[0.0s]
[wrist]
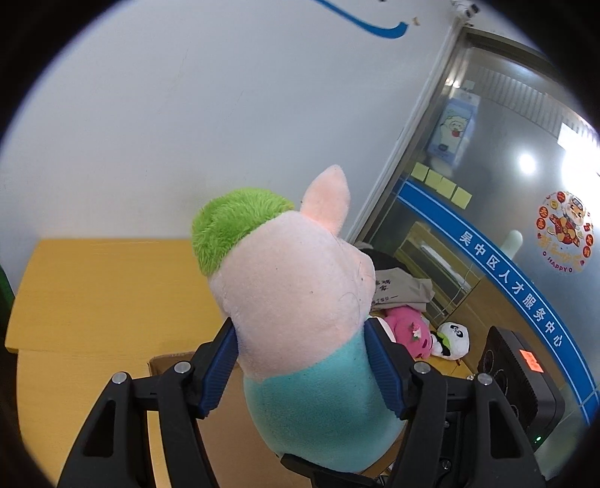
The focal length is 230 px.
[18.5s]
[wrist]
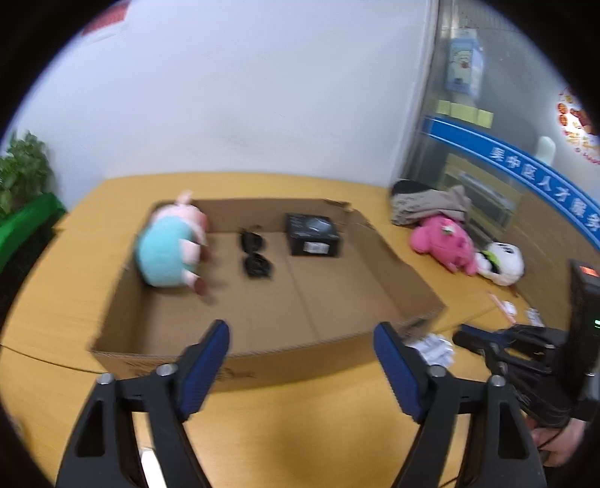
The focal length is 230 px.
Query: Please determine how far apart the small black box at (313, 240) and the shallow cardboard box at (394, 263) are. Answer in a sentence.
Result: The shallow cardboard box at (394, 263) lies at a distance from the small black box at (313, 240) of about 159 mm.
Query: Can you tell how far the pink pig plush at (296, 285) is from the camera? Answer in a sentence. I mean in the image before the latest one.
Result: The photo places the pink pig plush at (296, 285) at a depth of 102 mm.
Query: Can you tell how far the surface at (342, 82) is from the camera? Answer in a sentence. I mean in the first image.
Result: Seen from the camera, the surface at (342, 82) lies at a depth of 568 mm.
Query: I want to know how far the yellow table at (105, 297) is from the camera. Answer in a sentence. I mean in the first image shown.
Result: Measured from the camera, the yellow table at (105, 297) is 388 mm away.
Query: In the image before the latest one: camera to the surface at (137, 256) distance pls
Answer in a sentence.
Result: The depth of the surface at (137, 256) is 528 mm.
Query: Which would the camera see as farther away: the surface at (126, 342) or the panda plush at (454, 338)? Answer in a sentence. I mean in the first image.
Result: Depth comparison of the surface at (126, 342) and the panda plush at (454, 338): the farther is the panda plush at (454, 338).
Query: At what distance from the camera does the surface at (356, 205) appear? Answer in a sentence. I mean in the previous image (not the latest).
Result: From the lens, the surface at (356, 205) is about 1001 mm away.
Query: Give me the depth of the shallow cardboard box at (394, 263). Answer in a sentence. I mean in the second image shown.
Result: The distance between the camera and the shallow cardboard box at (394, 263) comes out to 401 mm.
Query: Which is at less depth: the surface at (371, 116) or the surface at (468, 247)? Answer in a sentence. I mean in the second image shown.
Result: Looking at the surface at (371, 116) and the surface at (468, 247), what sits nearer the lens is the surface at (468, 247).
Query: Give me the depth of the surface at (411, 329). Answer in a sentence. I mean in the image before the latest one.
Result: From the lens, the surface at (411, 329) is about 624 mm away.
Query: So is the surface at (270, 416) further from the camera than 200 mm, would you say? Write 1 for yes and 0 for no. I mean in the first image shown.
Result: 0
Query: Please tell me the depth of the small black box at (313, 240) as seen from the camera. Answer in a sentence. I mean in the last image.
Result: From the lens, the small black box at (313, 240) is about 441 mm away.
